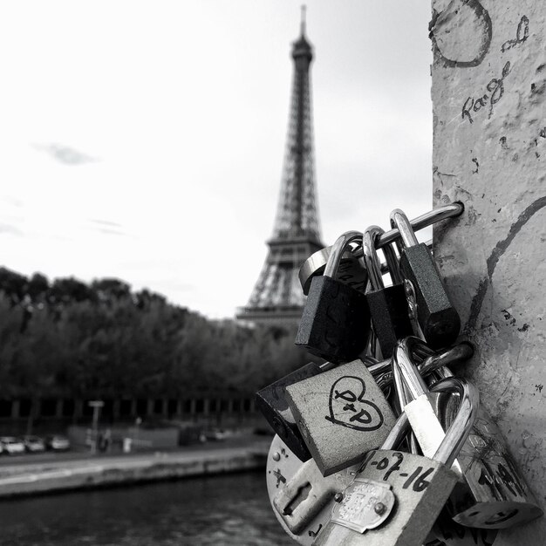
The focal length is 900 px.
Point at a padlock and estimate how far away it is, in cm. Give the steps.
Pixel: (475, 458)
Edge pixels: (397, 348), (517, 524)
Size in pixels = sqrt((517 - 397)**2 + (524 - 348)**2) = 213 px
True size ~ 8.5 cm
Depth = focal length * true size / size in pixels = 900 * 8.5 / 213 = 35.9 cm
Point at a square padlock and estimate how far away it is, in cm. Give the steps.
Pixel: (340, 415)
Edge pixels: (339, 365), (342, 469)
Size in pixels = sqrt((342 - 339)**2 + (469 - 365)**2) = 104 px
True size ~ 4.3 cm
Depth = focal length * true size / size in pixels = 900 * 4.3 / 104 = 37.2 cm
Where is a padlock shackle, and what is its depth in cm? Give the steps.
Pixel: (460, 419)
Edge pixels: (449, 466), (464, 379)
Size in pixels = sqrt((464 - 449)**2 + (466 - 379)**2) = 88 px
True size ~ 3.4 cm
Depth = focal length * true size / size in pixels = 900 * 3.4 / 88 = 34.8 cm
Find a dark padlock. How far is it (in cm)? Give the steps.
Pixel: (426, 287)
Edge pixels: (396, 208), (447, 344)
Size in pixels = sqrt((447 - 396)**2 + (344 - 208)**2) = 145 px
True size ~ 6.3 cm
Depth = focal length * true size / size in pixels = 900 * 6.3 / 145 = 39.1 cm
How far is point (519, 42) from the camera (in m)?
0.422
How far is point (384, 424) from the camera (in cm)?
37.6
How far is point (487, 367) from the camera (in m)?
0.406
